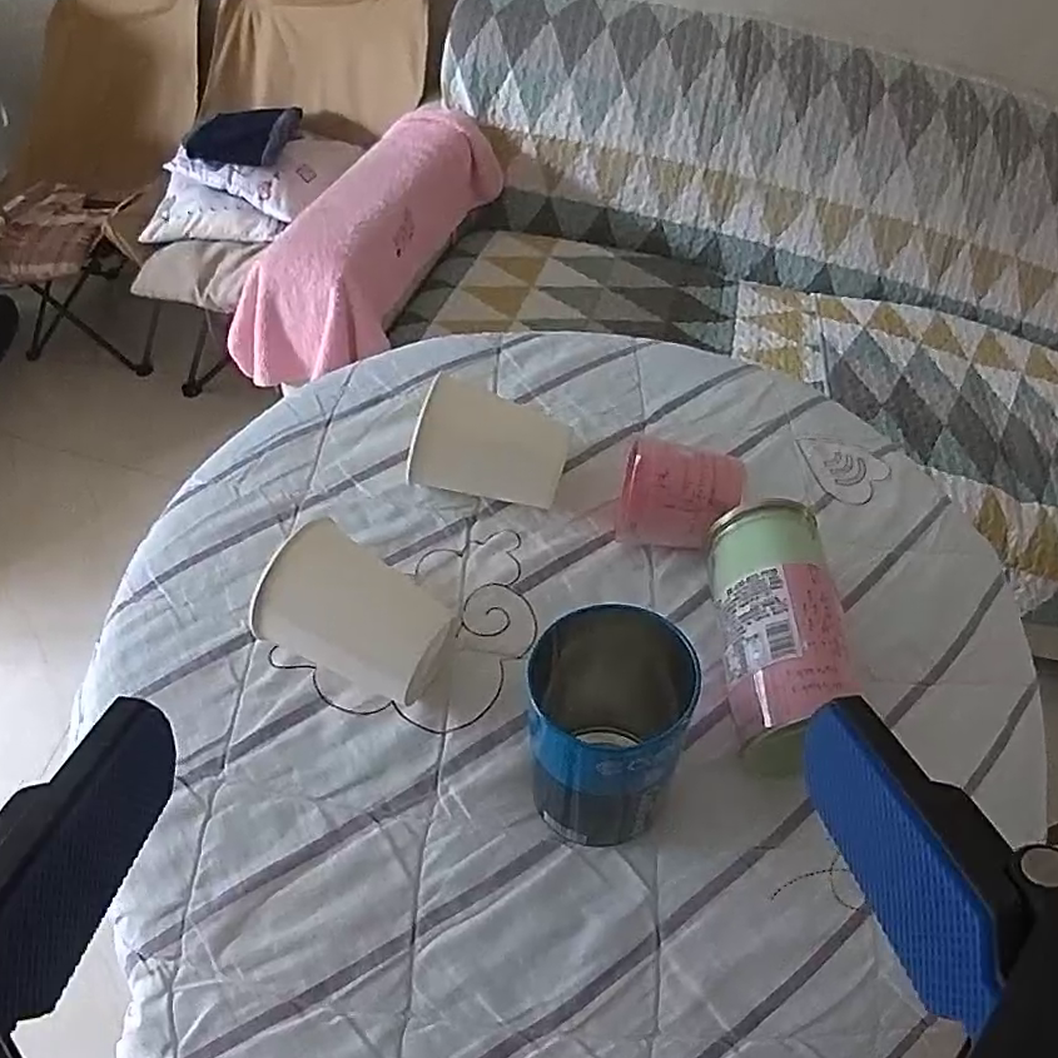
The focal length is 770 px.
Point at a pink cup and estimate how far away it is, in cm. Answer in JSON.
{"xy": [681, 488], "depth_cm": 41.7}
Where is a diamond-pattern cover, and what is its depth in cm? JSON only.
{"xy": [814, 183], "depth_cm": 121.4}
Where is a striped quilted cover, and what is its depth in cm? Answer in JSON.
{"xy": [501, 974], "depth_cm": 28.9}
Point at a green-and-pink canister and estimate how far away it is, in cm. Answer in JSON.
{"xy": [778, 636], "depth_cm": 34.2}
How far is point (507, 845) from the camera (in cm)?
33.4
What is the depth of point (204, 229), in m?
1.361
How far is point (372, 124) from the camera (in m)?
1.479
